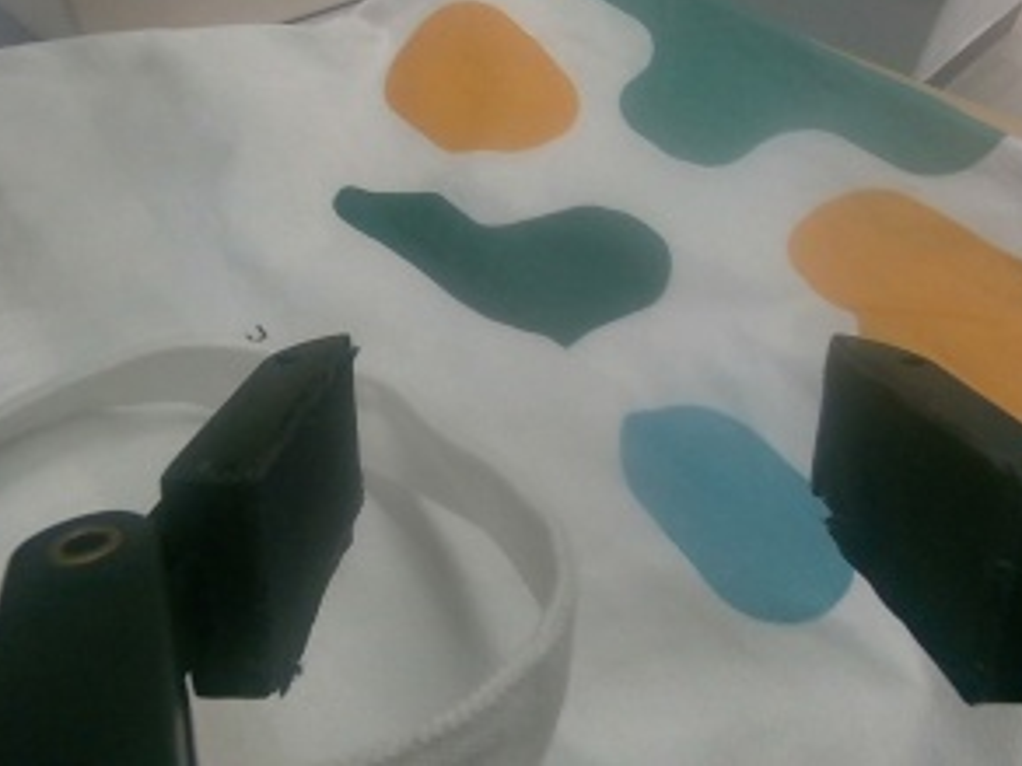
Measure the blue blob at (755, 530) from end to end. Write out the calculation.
Physical size: about 6.9 cm
Edges: (655, 409), (825, 614)
Size in pixels = sqrt((825 - 655)^2 + (614 - 409)^2) = 266 px
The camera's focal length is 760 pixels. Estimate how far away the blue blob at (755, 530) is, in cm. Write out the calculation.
Depth = focal length * physical size / size in pixels = 760 * 6.9 / 266 = 19.7 cm
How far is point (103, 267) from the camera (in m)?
0.247
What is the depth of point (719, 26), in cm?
32.8
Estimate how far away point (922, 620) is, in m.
0.080
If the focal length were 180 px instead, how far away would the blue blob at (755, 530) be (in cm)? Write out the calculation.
Depth = focal length * physical size / size in pixels = 180 * 6.9 / 266 = 4.7 cm
